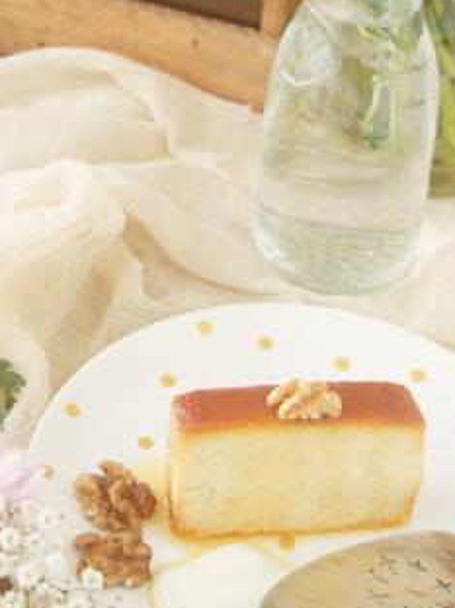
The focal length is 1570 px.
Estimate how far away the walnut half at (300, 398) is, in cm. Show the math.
Opposite edges: (266, 400), (342, 400)
Real span ≈ 4.2 cm
Span in the image = 342 - 266 = 76 px
Distance = focal length × real span / span in the image = 1570 × 4.2 / 76 = 86.8 cm
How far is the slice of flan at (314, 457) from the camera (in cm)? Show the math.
Opposite edges: (167, 465), (425, 454)
Real span ≈ 14.3 cm
Span in the image = √((425 - 167)² + (465 - 454)²) = 258 px
Distance = focal length × real span / span in the image = 1570 × 14.3 / 258 = 87.0 cm
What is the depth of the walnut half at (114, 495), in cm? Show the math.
Opposite edges: (74, 495), (155, 495)
Real span ≈ 4.5 cm
Span in the image = 155 - 74 = 81 px
Distance = focal length × real span / span in the image = 1570 × 4.5 / 81 = 87.2 cm
